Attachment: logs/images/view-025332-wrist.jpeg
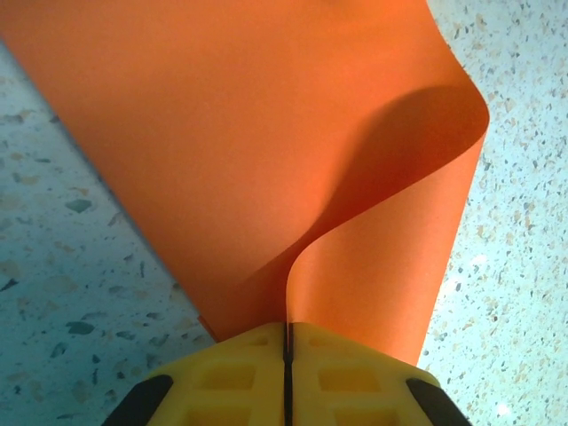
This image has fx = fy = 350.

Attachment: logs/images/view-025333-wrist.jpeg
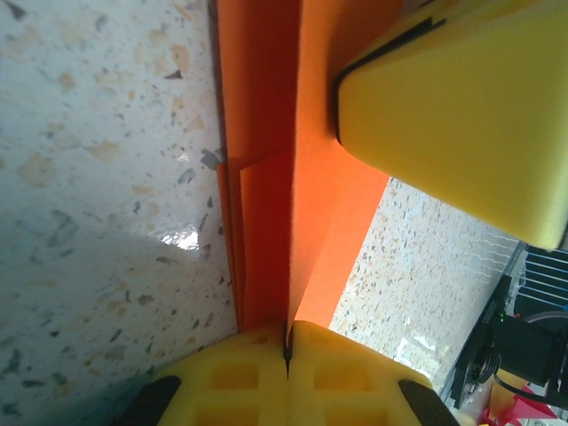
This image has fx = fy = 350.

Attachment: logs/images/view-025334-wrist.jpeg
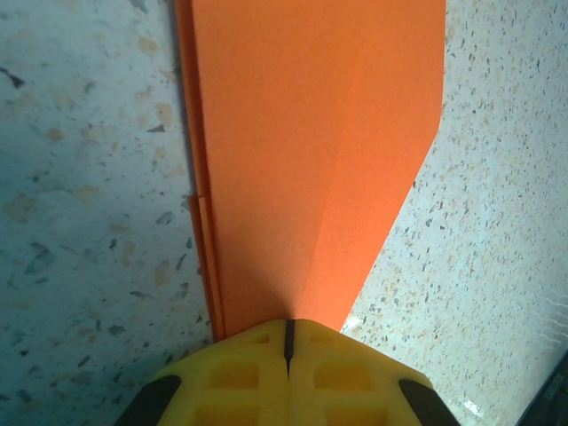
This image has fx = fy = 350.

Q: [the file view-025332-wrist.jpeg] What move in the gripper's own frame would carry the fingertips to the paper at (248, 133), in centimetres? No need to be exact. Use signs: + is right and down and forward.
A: [-1, -5, 1]
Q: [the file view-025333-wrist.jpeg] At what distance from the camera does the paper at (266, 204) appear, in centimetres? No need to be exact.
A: 7
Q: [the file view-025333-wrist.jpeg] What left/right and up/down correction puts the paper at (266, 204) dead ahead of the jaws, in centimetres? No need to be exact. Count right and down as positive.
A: [0, -4]
